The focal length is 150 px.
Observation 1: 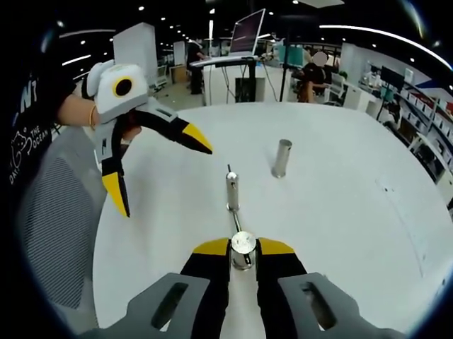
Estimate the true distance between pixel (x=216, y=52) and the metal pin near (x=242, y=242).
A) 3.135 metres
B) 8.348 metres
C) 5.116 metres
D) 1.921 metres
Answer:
C
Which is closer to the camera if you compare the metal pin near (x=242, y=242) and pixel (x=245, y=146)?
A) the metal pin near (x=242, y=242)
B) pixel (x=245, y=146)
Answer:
A
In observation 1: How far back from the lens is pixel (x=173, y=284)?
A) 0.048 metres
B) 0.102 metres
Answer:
A
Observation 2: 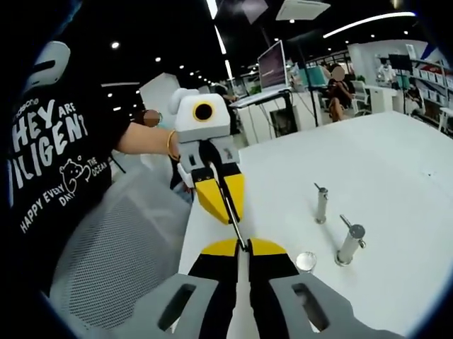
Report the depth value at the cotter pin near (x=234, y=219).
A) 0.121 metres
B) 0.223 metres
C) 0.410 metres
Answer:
A
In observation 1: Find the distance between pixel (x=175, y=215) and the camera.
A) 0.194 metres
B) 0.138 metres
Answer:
A
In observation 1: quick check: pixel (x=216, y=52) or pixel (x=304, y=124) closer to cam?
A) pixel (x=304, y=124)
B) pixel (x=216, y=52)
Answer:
A
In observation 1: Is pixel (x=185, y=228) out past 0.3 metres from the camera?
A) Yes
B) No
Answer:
B
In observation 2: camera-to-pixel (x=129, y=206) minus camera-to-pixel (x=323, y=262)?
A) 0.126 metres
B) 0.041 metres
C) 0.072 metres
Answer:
C
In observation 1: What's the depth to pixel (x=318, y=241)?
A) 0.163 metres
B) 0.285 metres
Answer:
A
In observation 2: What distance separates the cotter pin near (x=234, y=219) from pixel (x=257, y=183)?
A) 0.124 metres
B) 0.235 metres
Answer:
B
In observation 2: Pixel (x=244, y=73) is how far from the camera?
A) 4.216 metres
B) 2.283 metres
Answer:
A
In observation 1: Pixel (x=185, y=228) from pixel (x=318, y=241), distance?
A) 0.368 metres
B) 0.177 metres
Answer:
B
